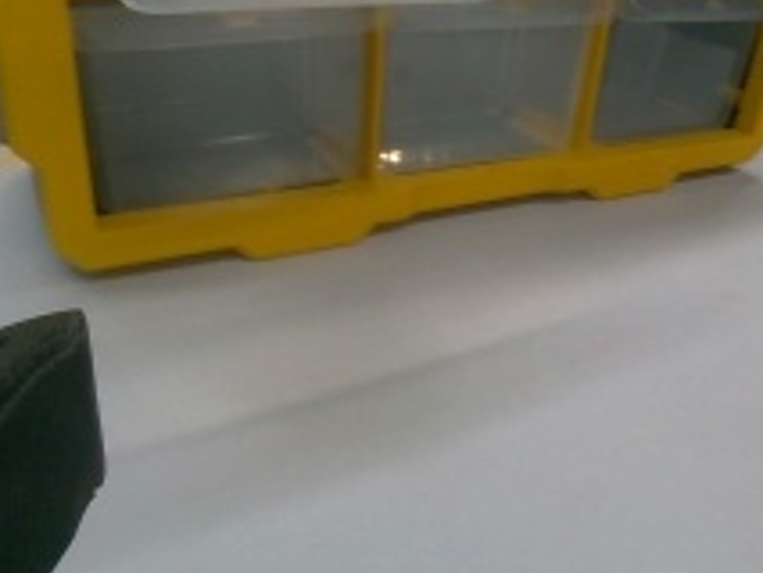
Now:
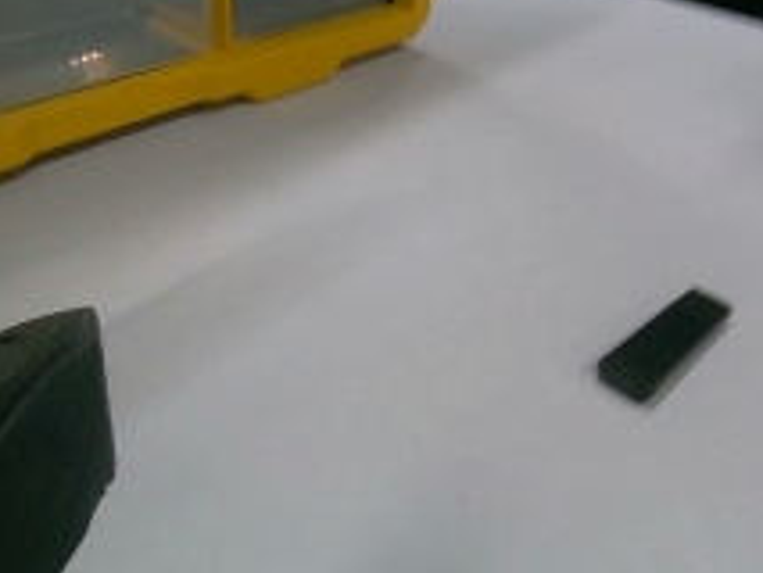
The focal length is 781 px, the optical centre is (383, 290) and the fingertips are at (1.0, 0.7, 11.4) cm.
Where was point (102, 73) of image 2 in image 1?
[476, 156]
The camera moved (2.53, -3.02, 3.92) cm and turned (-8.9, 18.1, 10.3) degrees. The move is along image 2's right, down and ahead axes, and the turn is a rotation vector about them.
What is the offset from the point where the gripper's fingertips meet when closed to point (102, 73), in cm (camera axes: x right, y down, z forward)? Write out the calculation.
Match in image 1: (476, 156)
Lens distortion: small
Without the rotation = (476, 156) rotated by (8.9, -18.1, -10.3) degrees = (187, 30)
Shift in x = 187 − 102 = 85 px
Pixels from centre = 187 − 383 = -196 px
Depth = (focal length × move right − pixels from centre × move ahead) / shift = (781 × 2.53 − (-196) × 3.92) / 85 = (1975.93 − (-768.32)) / 85 = 2744.25 / 85 = 32.3 cm
Right of the camera ≈ -11.8 cm
Down from the camera ≈ -9.1 cm
Offset = (right, down, depth) − fingertips = (-11.8, -9.1, 32.3) − (1.0, 0.7, 11.4) = (-12.8, -9.8, 20.9) cm
Between the fingers? no
